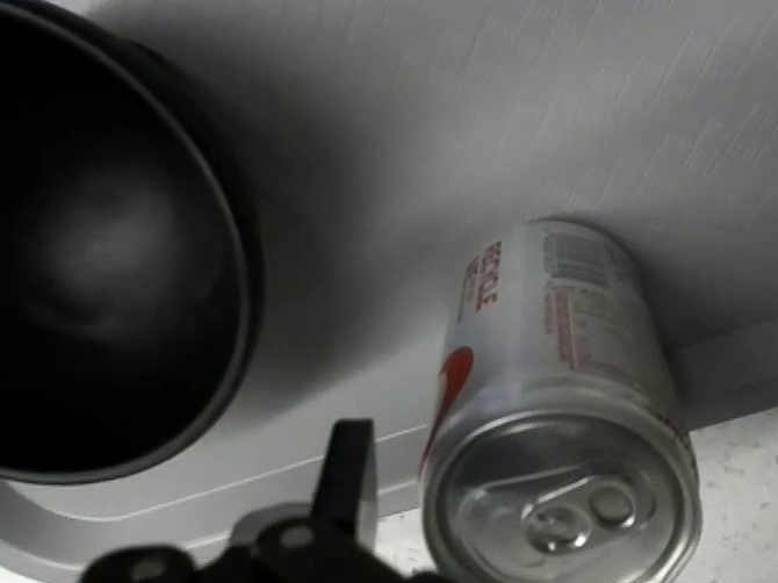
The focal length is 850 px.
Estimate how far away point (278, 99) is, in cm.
23.6
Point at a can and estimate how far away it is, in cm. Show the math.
Location: (557, 459)
Endpoints: (432, 431), (681, 415)
Apparent span = sqrt((681 - 432)^2 + (431 - 415)^2) = 250 px
True span: about 4.9 cm
Distance from the camera = focal length * true span / apparent span = 850 * 4.9 / 250 = 16.7 cm
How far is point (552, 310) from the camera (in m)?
0.188
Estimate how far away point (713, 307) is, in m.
0.255
